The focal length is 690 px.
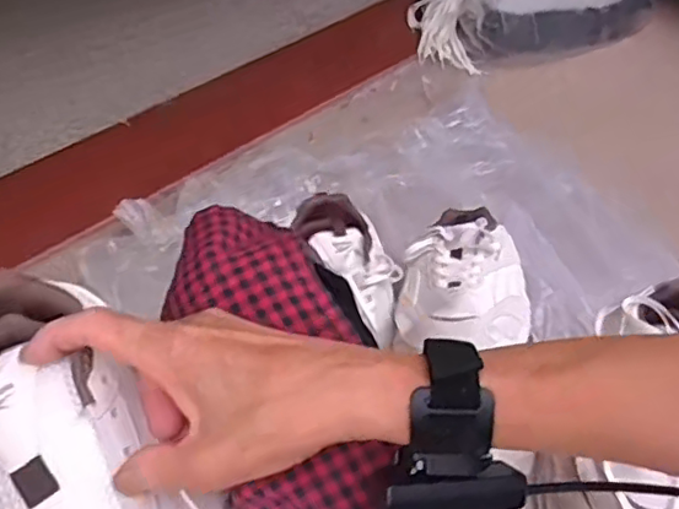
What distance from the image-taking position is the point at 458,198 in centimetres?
102.0

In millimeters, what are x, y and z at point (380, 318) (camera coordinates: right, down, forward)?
(48, 73, 795)

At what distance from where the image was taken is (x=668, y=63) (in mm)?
1197

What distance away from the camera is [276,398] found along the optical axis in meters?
0.299

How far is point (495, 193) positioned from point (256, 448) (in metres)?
0.727

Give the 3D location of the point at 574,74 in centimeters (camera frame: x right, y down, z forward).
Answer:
(41.3, -31.8, 116.8)

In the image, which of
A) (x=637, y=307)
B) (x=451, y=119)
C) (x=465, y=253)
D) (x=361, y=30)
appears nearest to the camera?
(x=637, y=307)

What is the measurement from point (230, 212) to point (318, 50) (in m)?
0.904

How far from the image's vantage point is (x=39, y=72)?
51.51 inches

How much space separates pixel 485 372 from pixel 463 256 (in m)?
0.497

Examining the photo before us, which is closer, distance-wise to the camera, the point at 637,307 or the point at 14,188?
the point at 637,307

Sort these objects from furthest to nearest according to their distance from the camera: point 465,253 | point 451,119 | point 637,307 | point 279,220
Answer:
point 451,119 → point 279,220 → point 465,253 → point 637,307

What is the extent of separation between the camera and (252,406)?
0.301 m

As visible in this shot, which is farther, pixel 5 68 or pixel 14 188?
pixel 5 68

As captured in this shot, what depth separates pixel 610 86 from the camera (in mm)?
1155

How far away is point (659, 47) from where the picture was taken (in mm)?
1204

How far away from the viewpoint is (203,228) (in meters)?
0.446

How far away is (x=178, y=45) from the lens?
4.315 feet

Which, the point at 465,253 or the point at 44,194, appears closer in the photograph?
the point at 465,253

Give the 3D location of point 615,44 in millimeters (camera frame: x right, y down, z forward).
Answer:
(499, -379, 1188)

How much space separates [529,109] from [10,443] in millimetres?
1007

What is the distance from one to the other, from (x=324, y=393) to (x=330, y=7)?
4.131ft

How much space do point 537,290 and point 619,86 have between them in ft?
1.687
